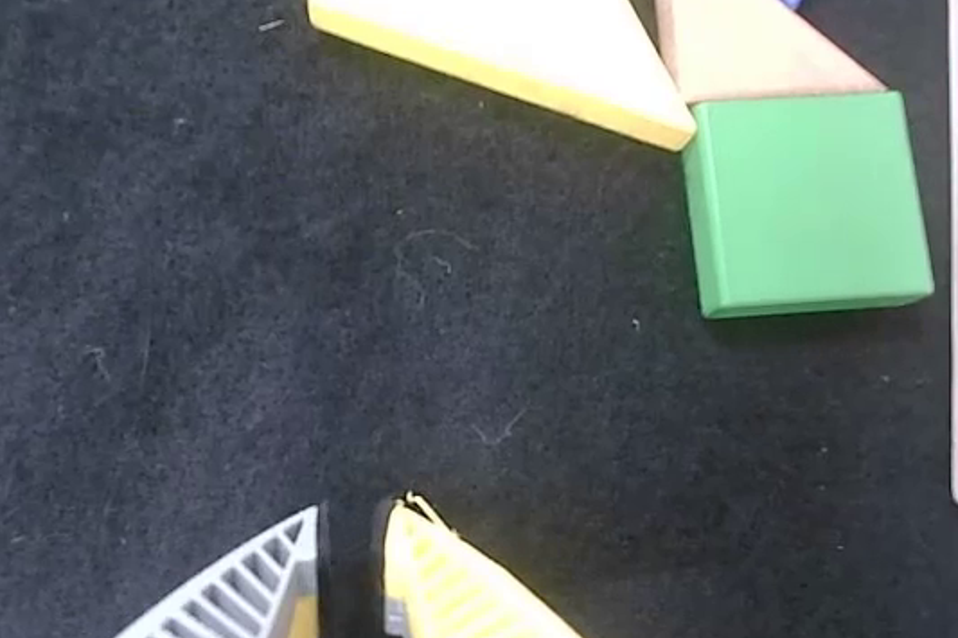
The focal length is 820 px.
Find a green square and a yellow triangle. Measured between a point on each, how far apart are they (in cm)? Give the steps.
Green square: at (806, 211), depth ≈ 13.4 cm
Yellow triangle: at (570, 49), depth ≈ 13.8 cm
Offset across the image ≈ 4.7 cm
Depth offset = 13.8 - 13.4 = 0.4 cm
Distance = √(offset across the image² + depth offset²) = √(4.7² + 0.4²) = 4.7 cm
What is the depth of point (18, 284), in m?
0.141
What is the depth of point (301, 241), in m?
0.142
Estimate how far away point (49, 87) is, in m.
0.145
